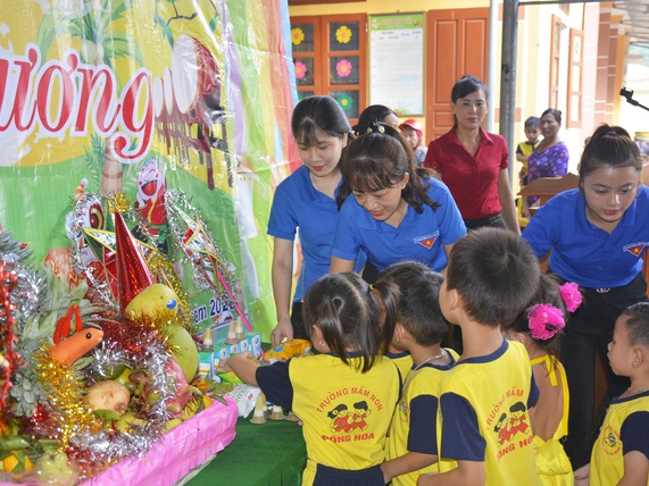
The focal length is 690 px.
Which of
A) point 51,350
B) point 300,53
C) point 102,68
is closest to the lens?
point 51,350

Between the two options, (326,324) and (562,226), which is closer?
(326,324)

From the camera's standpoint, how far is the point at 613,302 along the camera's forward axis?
2.33 meters

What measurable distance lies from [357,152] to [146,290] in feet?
2.30

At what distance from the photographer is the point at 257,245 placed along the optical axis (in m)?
2.94

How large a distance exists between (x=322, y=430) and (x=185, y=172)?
1181 millimetres

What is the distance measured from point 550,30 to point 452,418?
26.7 ft

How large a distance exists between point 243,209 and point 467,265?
4.84 feet

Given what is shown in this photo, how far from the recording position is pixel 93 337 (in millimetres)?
1407

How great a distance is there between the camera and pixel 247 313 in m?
2.83

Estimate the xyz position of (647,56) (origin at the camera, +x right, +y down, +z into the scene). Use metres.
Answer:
(10.65, -6.17, 22.53)

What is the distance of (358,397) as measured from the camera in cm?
163

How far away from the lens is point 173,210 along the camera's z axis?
91.6 inches

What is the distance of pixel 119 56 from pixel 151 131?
0.86ft

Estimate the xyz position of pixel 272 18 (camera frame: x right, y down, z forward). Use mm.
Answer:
(-236, -1015, 3109)

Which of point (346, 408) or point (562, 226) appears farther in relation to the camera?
point (562, 226)

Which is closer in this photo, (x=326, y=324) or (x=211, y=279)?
(x=326, y=324)

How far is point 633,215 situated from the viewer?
2.28 meters

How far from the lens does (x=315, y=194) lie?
2399 millimetres

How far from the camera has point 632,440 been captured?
1812 mm

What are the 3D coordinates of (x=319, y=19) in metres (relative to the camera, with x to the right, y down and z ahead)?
(-0.05, -2.54, 7.80)

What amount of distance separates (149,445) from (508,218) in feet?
8.52

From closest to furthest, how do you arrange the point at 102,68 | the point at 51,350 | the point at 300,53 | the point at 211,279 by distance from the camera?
the point at 51,350 < the point at 102,68 < the point at 211,279 < the point at 300,53
